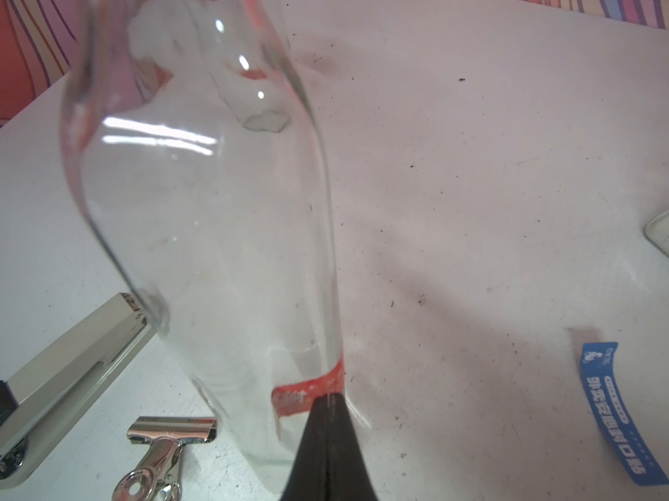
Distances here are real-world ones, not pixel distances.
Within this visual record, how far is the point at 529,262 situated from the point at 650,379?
9.8 centimetres

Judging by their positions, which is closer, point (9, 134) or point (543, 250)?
point (543, 250)

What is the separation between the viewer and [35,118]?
0.375 m

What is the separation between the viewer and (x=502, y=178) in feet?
0.869

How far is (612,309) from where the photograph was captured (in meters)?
0.212

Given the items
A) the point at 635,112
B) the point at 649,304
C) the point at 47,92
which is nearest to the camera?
the point at 649,304

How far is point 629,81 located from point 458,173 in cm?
20.9

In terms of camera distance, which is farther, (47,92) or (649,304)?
(47,92)

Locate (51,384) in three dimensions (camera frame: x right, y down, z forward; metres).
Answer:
(-0.195, 0.086, 0.191)

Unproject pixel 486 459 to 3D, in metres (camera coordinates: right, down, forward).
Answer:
(0.099, 0.127, 0.185)

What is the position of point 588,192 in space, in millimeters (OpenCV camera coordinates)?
(224, -48, 250)

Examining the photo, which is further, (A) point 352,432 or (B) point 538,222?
(B) point 538,222

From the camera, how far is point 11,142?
36.0cm

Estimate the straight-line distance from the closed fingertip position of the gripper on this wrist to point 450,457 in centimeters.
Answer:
14.2

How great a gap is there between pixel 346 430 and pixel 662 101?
0.419m

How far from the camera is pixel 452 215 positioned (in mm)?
256

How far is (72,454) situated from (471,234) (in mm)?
356

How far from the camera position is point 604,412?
0.611 ft

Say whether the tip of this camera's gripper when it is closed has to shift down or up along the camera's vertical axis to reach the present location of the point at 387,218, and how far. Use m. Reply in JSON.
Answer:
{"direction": "up", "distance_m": 0.078}

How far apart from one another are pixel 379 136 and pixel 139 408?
0.315 m

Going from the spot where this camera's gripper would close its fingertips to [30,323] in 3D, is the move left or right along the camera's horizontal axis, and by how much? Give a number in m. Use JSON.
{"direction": "left", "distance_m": 0.281}

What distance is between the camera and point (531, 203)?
25.2 cm

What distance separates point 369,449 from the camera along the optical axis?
0.193 m

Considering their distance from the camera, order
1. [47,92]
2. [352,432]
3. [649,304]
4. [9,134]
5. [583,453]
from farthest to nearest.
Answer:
1. [47,92]
2. [9,134]
3. [649,304]
4. [583,453]
5. [352,432]

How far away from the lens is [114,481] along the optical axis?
200 mm

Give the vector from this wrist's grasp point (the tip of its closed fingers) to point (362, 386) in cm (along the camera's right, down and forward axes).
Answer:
(2.1, 4.4, 11.4)

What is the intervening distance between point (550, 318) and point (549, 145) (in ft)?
0.529
